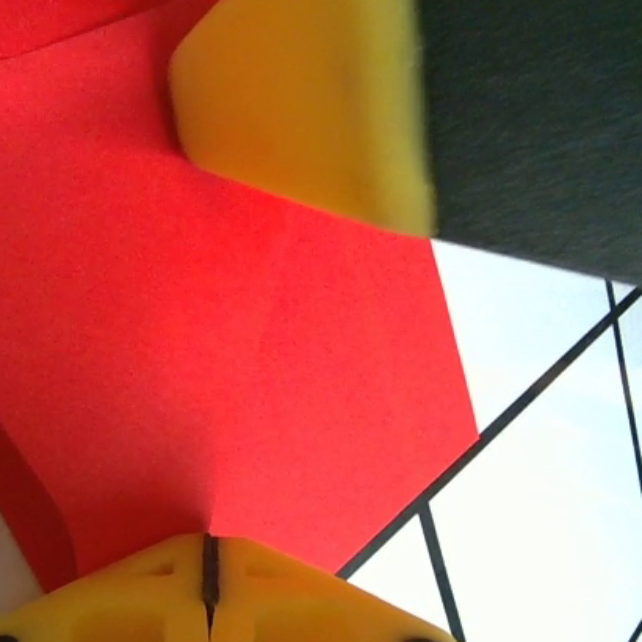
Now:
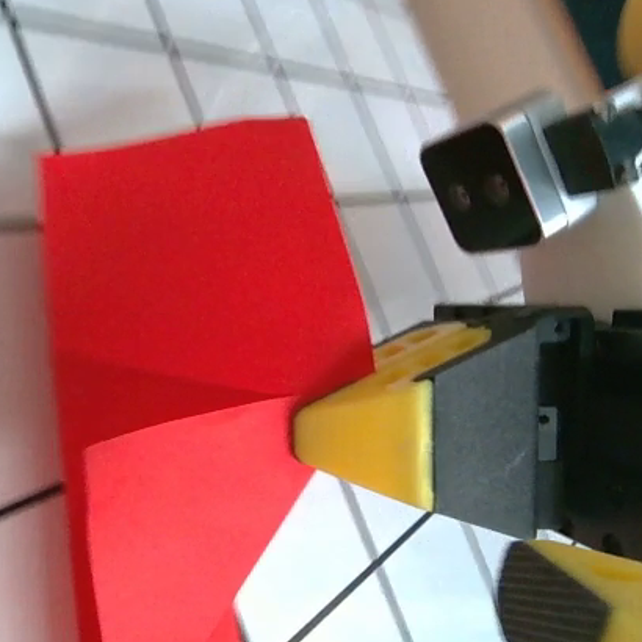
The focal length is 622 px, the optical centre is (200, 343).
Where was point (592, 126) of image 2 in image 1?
moved
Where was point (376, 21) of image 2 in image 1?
out of view
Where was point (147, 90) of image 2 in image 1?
out of view
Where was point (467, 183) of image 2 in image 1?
moved
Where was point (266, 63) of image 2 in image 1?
out of view
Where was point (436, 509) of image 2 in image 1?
moved
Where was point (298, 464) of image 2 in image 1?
moved
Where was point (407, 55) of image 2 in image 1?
out of view
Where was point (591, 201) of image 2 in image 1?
out of view
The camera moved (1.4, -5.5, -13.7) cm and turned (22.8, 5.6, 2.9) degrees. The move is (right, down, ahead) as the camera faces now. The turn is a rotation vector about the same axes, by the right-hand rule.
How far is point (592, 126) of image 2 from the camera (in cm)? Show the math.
Match in image 1: it moved, so can't triangulate
Depth by eye ≈ 16.5 cm
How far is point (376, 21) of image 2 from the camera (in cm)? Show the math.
Match in image 1: out of view, so can't triangulate
Depth by eye ≈ 56.4 cm
